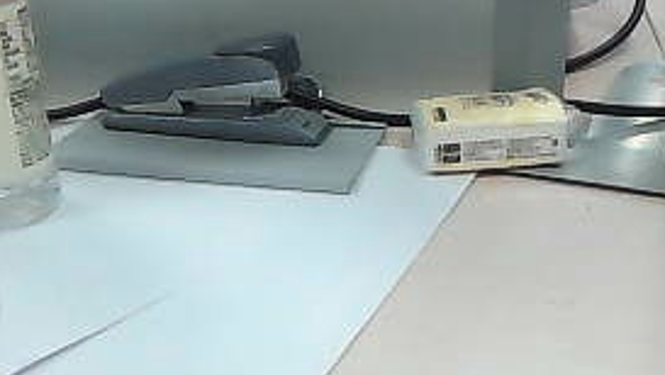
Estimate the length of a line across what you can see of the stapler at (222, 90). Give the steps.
True size ≈ 11.3 cm
Edge pixels: (103, 90), (288, 90)
Size in pixels = 288 - 103 = 185 px
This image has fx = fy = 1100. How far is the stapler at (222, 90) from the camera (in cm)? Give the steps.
Distance from the camera = focal length * true size / size in pixels = 1100 * 11.3 / 185 = 67.2 cm
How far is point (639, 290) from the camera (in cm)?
48.1
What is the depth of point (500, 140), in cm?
58.7
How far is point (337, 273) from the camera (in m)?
0.498
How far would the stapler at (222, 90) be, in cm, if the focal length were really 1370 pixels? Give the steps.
Distance from the camera = focal length * true size / size in pixels = 1370 * 11.3 / 185 = 83.7 cm
